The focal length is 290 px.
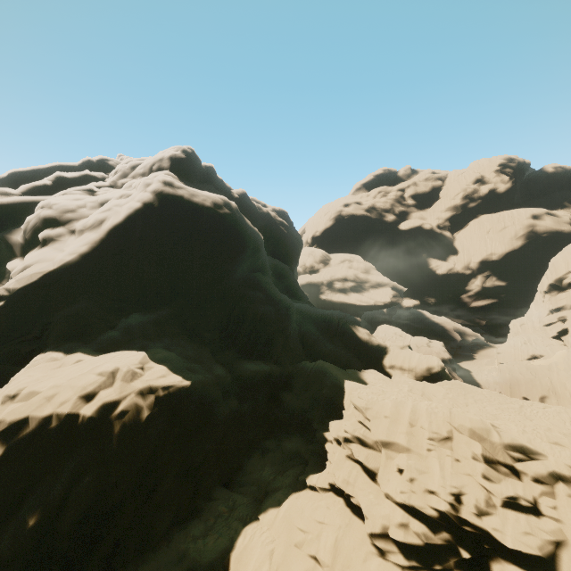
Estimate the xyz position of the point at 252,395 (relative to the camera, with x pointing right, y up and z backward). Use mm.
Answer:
(-2390, -7870, -20391)

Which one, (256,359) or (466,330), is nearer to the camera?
(256,359)

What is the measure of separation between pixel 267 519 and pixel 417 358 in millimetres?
27711

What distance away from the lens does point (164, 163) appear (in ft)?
118

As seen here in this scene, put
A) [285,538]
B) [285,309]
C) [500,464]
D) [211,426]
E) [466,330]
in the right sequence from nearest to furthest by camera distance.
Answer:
[285,538] → [500,464] → [211,426] → [285,309] → [466,330]

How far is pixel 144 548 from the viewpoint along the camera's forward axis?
1141cm

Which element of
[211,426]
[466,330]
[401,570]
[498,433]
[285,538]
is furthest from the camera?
[466,330]

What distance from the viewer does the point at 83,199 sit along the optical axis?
29.6 metres

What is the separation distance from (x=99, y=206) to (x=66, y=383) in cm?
2092

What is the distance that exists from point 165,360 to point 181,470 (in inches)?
232

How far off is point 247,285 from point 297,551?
22843mm

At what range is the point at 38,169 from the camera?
1705 inches

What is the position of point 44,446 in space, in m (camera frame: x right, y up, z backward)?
(-9.90, -6.61, -11.71)

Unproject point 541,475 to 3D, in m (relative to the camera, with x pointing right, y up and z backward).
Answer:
(10.23, -7.62, -11.42)

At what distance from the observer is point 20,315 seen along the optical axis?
18.1 meters

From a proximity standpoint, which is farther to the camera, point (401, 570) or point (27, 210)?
point (27, 210)

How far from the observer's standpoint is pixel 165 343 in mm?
19766

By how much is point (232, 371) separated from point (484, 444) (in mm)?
15600

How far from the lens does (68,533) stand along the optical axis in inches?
406

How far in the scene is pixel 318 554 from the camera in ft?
34.8

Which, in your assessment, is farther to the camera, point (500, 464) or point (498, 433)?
point (498, 433)

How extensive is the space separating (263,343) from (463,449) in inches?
622

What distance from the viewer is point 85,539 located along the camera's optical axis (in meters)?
10.7
